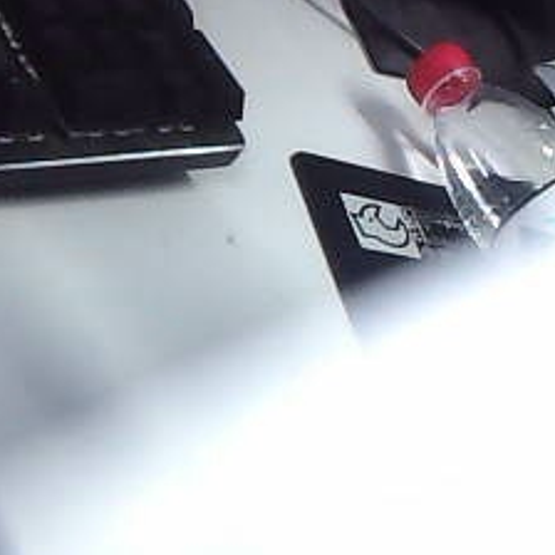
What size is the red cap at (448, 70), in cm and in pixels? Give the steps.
Real size ≈ 3.1 cm
Edges: (412, 95), (470, 56)
Size in pixels = √((470 − 412)² + (95 − 56)²) = 70 px
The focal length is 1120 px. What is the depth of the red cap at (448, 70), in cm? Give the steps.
Distance from the camera = focal length × real size / size in pixels = 1120 × 3.1 / 70 = 49.6 cm
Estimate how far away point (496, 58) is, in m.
0.62
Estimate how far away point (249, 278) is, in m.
0.41
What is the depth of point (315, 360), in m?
0.41
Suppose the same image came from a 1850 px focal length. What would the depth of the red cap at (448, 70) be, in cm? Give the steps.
Distance from the camera = focal length × real size / size in pixels = 1850 × 3.1 / 70 = 81.9 cm
